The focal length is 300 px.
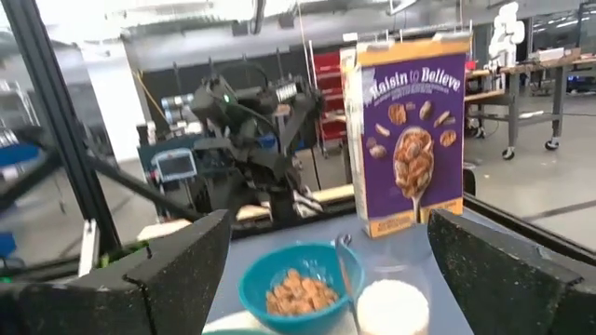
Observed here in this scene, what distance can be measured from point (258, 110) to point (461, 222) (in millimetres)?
496

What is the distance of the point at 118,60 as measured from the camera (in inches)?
156.69

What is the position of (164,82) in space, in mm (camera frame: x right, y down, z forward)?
(-1554, -993, 3429)

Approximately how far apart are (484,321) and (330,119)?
3543 millimetres

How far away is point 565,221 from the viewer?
177.7cm

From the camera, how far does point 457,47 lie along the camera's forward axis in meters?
0.463

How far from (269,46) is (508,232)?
168.46 inches

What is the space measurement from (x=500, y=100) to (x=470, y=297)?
363.5cm

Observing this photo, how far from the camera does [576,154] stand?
2.780 meters

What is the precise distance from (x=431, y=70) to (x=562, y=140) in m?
3.863

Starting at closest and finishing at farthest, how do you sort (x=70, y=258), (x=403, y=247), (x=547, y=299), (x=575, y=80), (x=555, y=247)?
(x=547, y=299) → (x=403, y=247) → (x=555, y=247) → (x=70, y=258) → (x=575, y=80)

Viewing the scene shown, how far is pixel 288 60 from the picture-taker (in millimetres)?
3650

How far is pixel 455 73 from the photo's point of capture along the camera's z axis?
480 mm

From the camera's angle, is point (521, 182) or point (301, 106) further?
point (521, 182)

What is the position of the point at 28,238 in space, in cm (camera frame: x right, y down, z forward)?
(-274.1, 70.8, 299.9)

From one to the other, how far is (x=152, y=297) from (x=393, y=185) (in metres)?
0.492

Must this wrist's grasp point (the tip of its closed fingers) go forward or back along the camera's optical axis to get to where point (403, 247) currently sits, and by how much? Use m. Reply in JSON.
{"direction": "forward", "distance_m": 0.180}

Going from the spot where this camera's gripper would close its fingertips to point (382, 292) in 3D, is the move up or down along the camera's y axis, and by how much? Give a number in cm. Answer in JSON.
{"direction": "down", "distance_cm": 7.7}

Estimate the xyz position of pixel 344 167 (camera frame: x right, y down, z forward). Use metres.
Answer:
(0.513, -0.008, 3.461)

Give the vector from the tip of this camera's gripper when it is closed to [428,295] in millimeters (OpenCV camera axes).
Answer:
(94, 85, 133)

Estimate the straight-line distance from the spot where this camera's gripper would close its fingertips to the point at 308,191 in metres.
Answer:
0.647

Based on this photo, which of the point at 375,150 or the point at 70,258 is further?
the point at 70,258

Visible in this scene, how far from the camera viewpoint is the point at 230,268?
1.684ft

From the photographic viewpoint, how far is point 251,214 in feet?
2.294

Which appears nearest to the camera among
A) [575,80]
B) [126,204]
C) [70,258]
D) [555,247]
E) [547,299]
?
[547,299]

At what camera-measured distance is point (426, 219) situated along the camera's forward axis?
0.548 m

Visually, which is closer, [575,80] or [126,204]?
[126,204]
